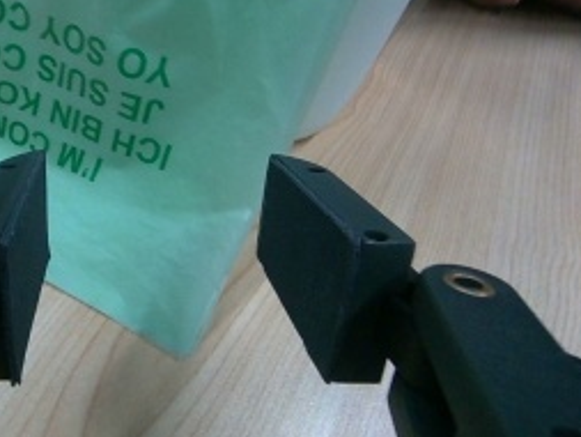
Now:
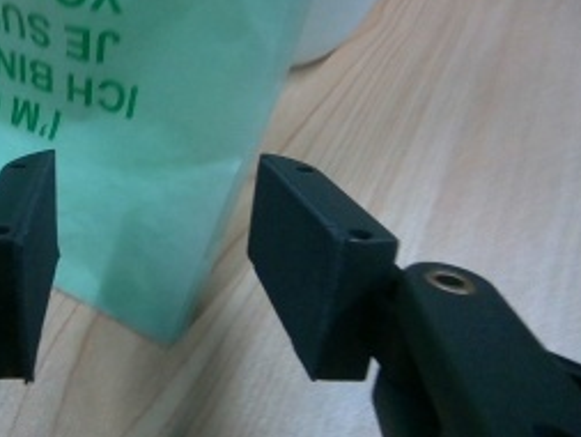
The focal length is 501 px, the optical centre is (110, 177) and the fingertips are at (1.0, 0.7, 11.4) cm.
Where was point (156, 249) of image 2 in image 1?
[176, 277]
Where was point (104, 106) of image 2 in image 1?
[141, 158]
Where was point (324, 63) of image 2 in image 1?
[310, 141]
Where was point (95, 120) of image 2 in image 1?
[131, 169]
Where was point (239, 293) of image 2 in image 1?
[240, 320]
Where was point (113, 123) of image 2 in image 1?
[147, 172]
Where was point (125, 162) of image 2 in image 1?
[154, 204]
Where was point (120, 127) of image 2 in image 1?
[153, 176]
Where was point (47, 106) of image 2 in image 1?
[91, 153]
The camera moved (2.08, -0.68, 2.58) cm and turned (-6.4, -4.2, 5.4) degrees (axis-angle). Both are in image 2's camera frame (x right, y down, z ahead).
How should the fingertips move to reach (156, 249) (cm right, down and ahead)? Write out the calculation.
In image 1: (176, 277)
Lens distortion: small
Corrected for the turn = (176, 277) rotated by (6.4, 4.2, -5.4) degrees = (219, 212)
Parallax in x = 219 - 156 = 63 px
Pixels from centre = 219 - 110 = 109 px
Depth = (focal length * move right - pixels from centre * move ahead) / parallax = (501 * 2.08 - 109 * 2.58) / 63 = (1042.08 - 281.22) / 63 = 760.86 / 63 = 12.1 cm
Right of the camera = (x - centre x) * depth / focal length = (156 - 110) * 12.1 / 501 = 1.1 cm
Down from the camera = (y - centre y) * depth / focal length = (249 - 177) * 12.1 / 501 = 1.7 cm
Offset = (right, down, depth) - fingertips = (1.1, 1.7, 12.1) - (1.0, 0.7, 11.4) = (0.1, 1.0, 0.7) cm
Would closing now pinch that exact spot? maybe
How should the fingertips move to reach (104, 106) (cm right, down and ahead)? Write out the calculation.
In image 1: (141, 158)
Lens distortion: small
Corrected for the turn = (141, 158) rotated by (6.4, 4.2, -5.4) degrees = (174, 97)
Parallax in x = 174 - 104 = 70 px
Pixels from centre = 174 - 110 = 64 px
Depth = (focal length * move right - pixels from centre * move ahead) / parallax = (501 * 2.08 - 64 * 2.58) / 70 = (1042.08 - 165.12) / 70 = 876.96 / 70 = 12.5 cm
Right of the camera = (x - centre x) * depth / focal length = (104 - 110) * 12.5 / 501 = -0.1 cm
Down from the camera = (y - centre y) * depth / focal length = (106 - 177) * 12.5 / 501 = -1.8 cm
Offset = (right, down, depth) - fingertips = (-0.1, -1.8, 12.5) - (1.0, 0.7, 11.4) = (-1.1, -2.5, 1.1) cm
Would closing now pinch that exact spot? no
